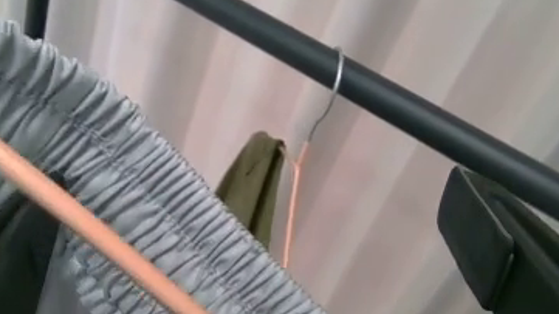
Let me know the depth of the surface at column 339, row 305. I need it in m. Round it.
1.22 meters

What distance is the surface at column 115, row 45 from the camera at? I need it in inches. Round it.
54 inches

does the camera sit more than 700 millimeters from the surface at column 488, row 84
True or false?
True

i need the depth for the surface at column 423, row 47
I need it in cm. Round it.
98 centimeters

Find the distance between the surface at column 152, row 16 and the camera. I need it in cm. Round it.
126 centimeters

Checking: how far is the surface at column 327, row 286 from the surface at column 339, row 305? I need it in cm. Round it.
5 centimeters

